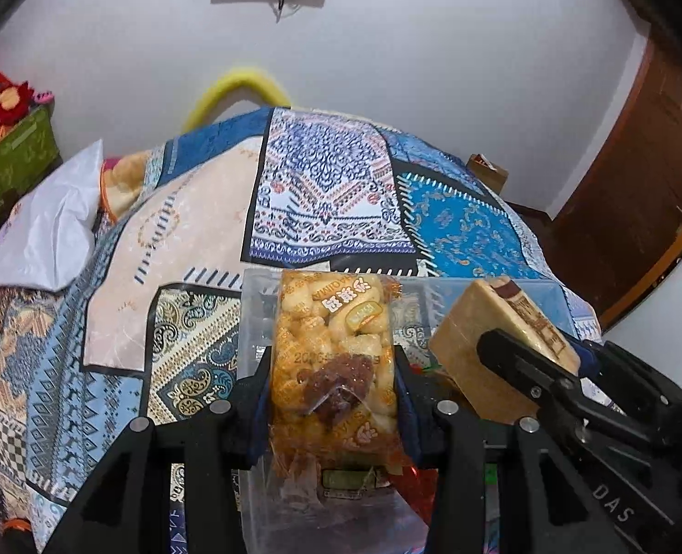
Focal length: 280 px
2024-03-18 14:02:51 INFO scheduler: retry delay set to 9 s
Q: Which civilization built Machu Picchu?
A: The Inca civilization built Machu Picchu.
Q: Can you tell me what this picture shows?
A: Black gripper jaws hold a clear packet of golden, puffy snack pieces above a clear plastic container on a patchwork-patterned cover, with a pale wall and a brown door behind.
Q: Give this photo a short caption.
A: Gripper holding a snack packet
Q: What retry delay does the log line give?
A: 9 s
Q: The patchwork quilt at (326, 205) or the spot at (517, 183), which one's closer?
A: That's the patchwork quilt at (326, 205).
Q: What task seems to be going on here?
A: A gripper seems to be moving a packaged snack into or out of a clear plastic container.
